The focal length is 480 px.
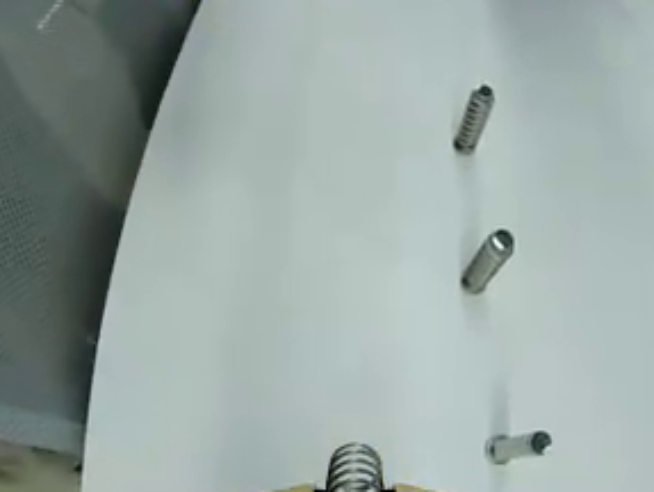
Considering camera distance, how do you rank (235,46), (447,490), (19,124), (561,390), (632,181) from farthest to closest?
(235,46) → (632,181) → (19,124) → (561,390) → (447,490)

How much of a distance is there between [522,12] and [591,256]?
10.54 inches

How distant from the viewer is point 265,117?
0.341 meters

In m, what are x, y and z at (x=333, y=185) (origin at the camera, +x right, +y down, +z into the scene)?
(0.004, -0.040, 0.314)

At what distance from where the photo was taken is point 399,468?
0.235m

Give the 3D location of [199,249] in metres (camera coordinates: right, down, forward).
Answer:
(-0.079, 0.002, 0.294)

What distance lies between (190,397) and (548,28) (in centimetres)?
44.1

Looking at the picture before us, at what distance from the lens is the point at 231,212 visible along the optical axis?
306 mm

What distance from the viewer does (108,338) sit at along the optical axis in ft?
0.881

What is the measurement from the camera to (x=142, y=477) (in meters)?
0.232

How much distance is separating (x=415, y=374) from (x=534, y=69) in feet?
0.931

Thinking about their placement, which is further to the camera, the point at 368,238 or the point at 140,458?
the point at 368,238

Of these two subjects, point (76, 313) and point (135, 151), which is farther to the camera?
point (135, 151)

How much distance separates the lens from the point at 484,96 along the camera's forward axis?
0.277m

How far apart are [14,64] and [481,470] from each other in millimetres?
404

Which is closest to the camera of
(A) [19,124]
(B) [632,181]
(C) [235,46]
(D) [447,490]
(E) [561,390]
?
(D) [447,490]

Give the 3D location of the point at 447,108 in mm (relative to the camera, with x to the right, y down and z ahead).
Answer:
(90, -105, 346)

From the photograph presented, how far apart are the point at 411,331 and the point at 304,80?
208 mm

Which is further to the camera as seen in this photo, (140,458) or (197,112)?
(197,112)

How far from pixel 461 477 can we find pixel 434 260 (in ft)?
0.424

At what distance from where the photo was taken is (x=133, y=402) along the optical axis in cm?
25.1

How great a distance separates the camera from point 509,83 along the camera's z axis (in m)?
0.362

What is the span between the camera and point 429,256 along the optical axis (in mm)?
291
